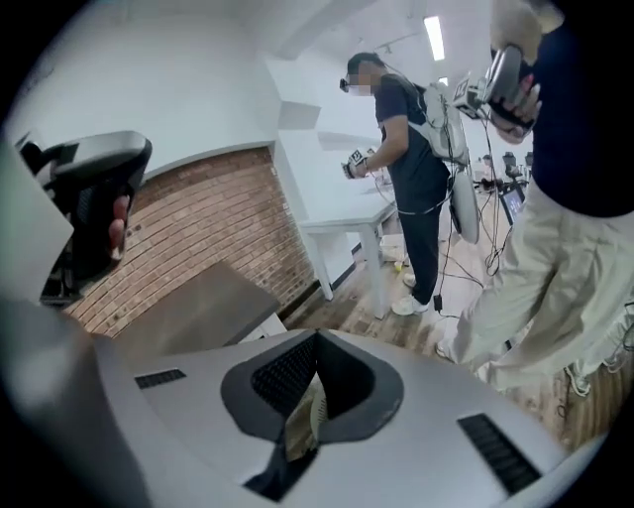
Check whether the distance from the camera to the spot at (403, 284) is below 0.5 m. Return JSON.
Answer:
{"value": false}
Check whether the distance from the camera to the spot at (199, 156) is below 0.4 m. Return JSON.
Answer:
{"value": false}
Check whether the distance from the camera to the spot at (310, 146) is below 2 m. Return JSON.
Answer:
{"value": true}
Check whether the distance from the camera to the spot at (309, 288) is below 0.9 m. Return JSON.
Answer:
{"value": false}
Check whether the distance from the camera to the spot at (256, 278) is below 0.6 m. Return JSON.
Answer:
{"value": false}
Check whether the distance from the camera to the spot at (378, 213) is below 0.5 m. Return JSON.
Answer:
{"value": false}
